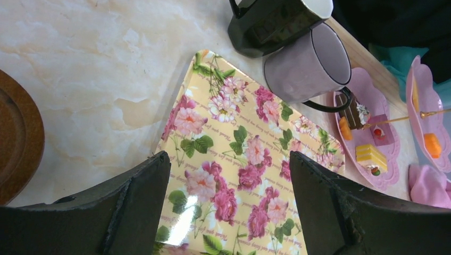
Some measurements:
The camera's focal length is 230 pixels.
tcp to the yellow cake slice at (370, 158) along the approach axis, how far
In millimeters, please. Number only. 140
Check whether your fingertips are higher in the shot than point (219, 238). yes
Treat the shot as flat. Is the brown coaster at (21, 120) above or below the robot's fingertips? above
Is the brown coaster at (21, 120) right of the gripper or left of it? left
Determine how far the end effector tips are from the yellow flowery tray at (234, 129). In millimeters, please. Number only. 125
